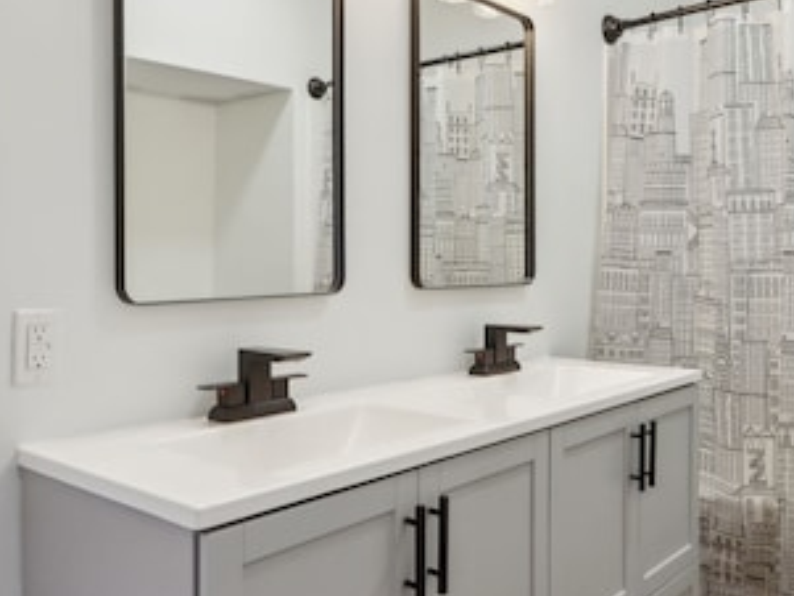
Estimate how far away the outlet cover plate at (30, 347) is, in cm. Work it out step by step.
Endpoints: (34, 308), (32, 386)
True size ≈ 12.9 cm
Size in pixels = √((34 - 32)² + (386 - 308)²) = 78 px
Focal length ≈ 790 px
Distance = focal length · true size / size in pixels = 790 · 12.9 / 78 = 130.7 cm
